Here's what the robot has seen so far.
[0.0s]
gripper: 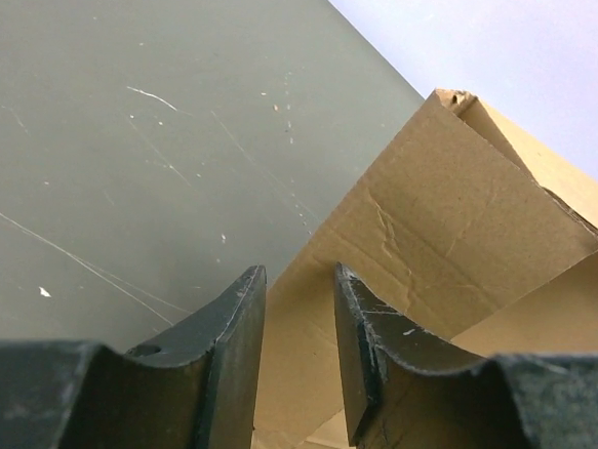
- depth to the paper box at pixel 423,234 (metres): 0.142
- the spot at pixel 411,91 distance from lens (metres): 0.620
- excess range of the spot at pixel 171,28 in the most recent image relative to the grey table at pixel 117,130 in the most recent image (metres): 0.098
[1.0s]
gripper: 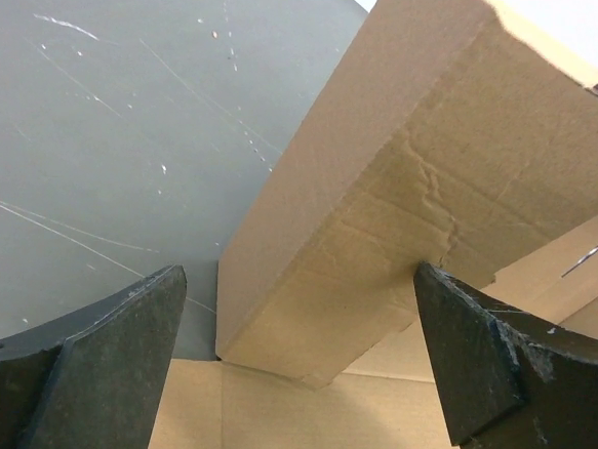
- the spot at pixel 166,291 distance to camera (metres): 0.130
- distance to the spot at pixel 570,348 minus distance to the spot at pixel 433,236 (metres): -0.063
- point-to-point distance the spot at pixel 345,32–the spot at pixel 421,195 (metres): 0.453
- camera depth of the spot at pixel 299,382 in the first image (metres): 0.185
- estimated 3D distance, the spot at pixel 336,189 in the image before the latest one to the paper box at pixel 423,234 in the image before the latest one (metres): 0.243
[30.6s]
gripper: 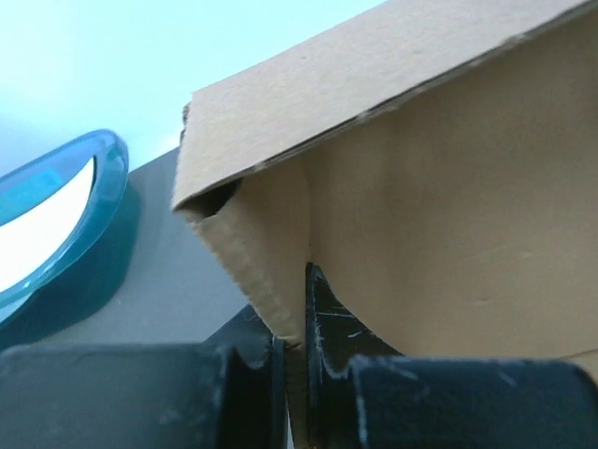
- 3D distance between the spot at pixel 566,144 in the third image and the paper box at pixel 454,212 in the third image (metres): 0.054
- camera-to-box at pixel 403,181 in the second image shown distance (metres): 0.124
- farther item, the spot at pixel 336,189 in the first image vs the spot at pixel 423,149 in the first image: spot at pixel 336,189 in the first image
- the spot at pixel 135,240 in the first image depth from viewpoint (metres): 0.244
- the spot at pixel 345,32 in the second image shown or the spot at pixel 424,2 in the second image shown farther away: spot at pixel 345,32 in the second image shown
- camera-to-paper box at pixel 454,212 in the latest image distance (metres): 0.175
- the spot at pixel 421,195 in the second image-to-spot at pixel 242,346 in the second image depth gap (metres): 0.066
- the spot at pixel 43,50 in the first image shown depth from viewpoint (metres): 0.285
